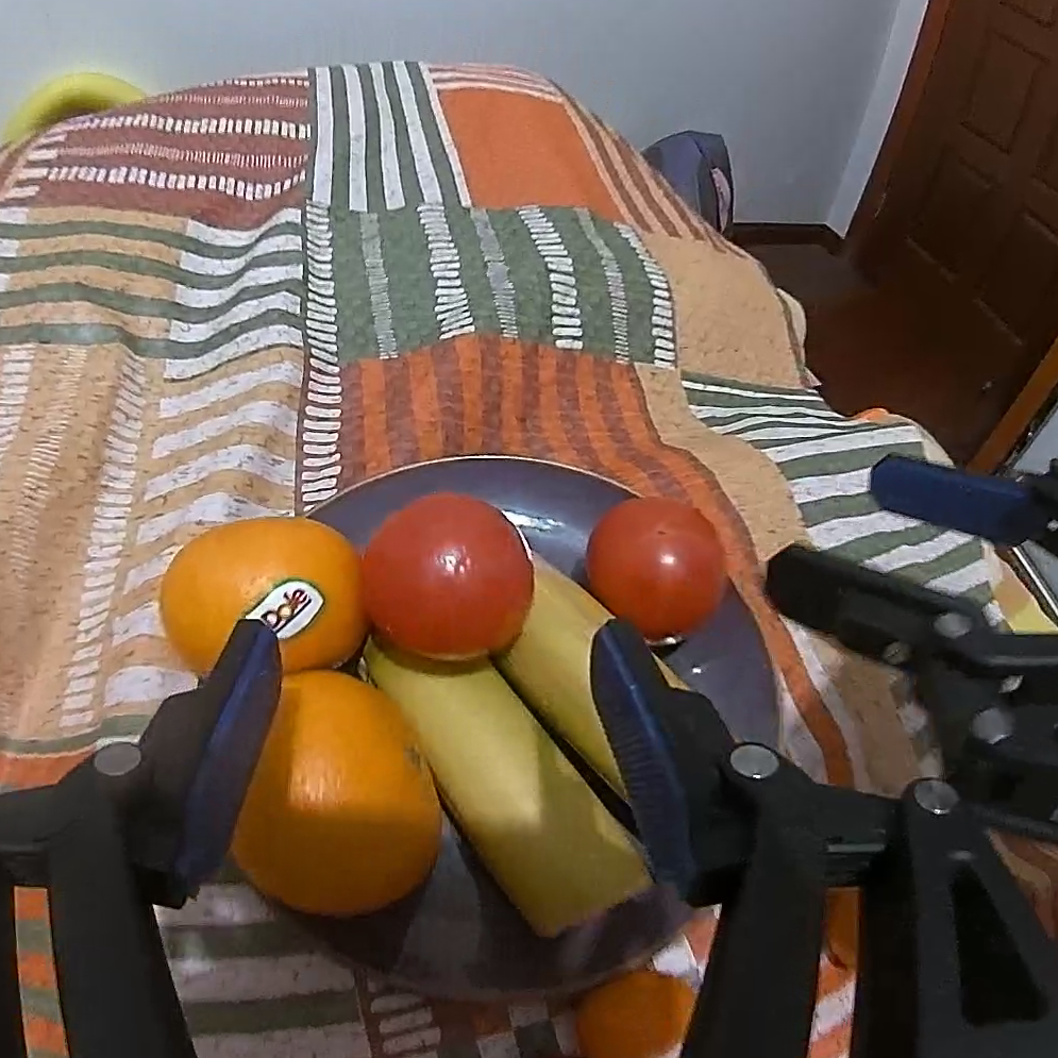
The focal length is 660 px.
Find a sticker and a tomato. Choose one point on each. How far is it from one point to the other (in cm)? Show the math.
Sticker: at (291, 603), depth: about 16.3 cm
Tomato: at (446, 569), depth: about 16.8 cm
Difference in the image plane: about 4.1 cm
Depth difference = 16.8 - 16.3 = 0.5 cm
Total distance = sqrt(difference in the image plane^2 + depth difference^2) = sqrt(4.1^2 + 0.5^2) = 4.1 cm
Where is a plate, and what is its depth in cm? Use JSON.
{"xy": [451, 939], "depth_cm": 15.2}
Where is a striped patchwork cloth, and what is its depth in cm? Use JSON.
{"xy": [180, 315], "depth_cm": 32.0}
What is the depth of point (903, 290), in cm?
160.5
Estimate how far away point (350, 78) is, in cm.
46.7
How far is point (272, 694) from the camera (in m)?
0.110
